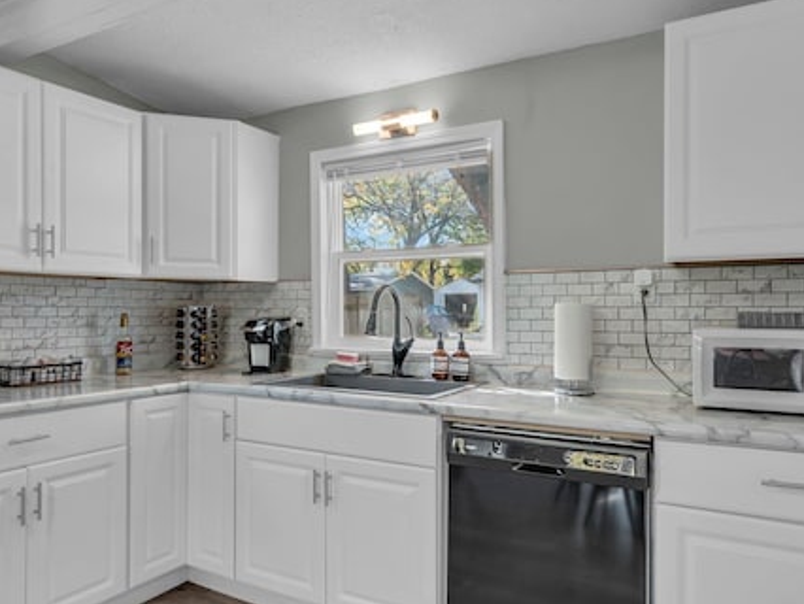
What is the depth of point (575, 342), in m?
2.344
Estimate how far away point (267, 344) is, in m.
3.121
